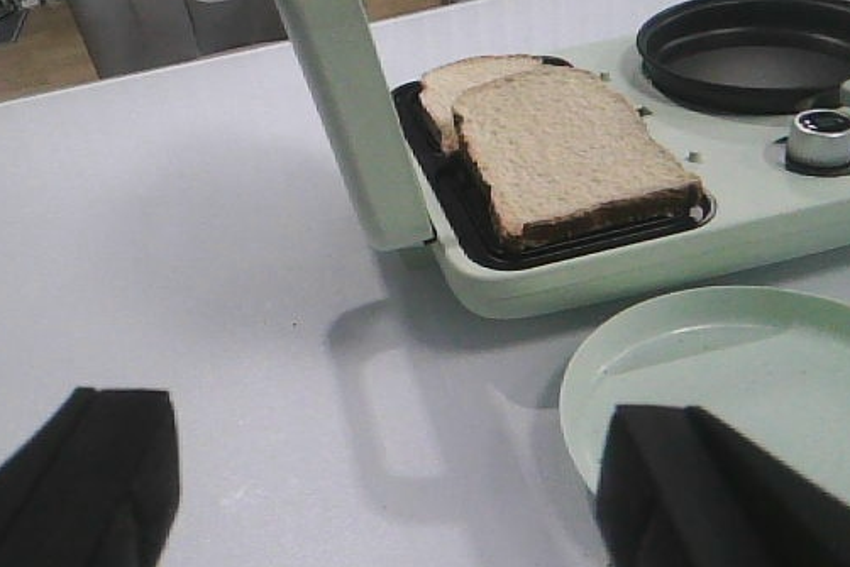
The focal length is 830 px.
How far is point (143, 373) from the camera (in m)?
0.49
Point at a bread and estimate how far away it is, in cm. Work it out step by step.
Pixel: (564, 158)
Endpoints: (473, 170), (648, 132)
Apparent span = sqrt((648 - 473)**2 + (170 - 132)**2) = 179 px
Real span ~ 10.0 cm
Depth = focal length * real span / apparent span = 830 * 10.0 / 179 = 46.4 cm
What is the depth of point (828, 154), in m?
0.45
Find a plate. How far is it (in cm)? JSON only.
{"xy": [816, 378], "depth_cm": 40.8}
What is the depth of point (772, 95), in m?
0.50
